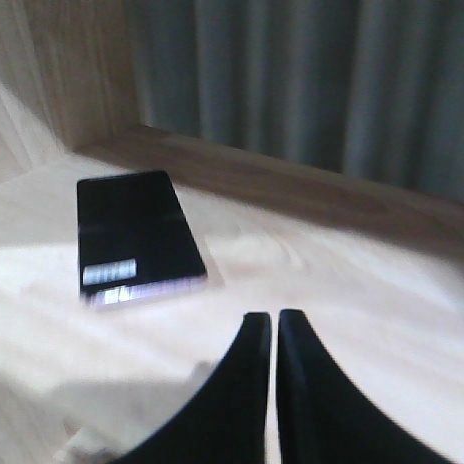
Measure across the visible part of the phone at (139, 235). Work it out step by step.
Actual size: about 7.9 cm
Edges: (78, 244), (190, 229)
Apparent size = sqrt((190 - 78)^2 + (244 - 229)^2) = 113 px
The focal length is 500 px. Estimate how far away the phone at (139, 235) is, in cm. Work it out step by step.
Depth = focal length * actual size / apparent size = 500 * 7.9 / 113 = 35.0 cm
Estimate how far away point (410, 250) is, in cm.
36.1
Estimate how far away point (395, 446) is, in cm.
6.6
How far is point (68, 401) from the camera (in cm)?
24.9
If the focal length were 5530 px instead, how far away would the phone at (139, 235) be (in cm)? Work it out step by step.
Depth = focal length * actual size / apparent size = 5530 * 7.9 / 113 = 386.6 cm
